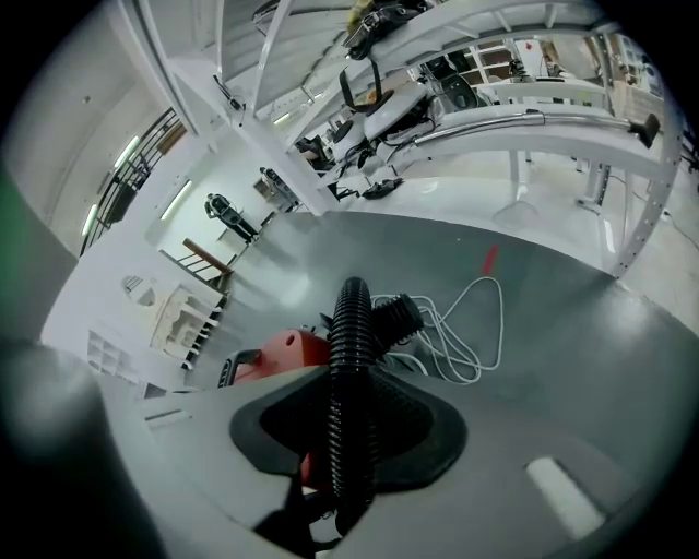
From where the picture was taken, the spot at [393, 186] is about 1.27 m away.
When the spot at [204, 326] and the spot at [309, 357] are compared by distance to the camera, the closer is the spot at [309, 357].
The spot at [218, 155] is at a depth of 2.89 m.
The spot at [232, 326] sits 1.51 m from the camera.
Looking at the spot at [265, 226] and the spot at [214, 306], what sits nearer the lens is the spot at [214, 306].
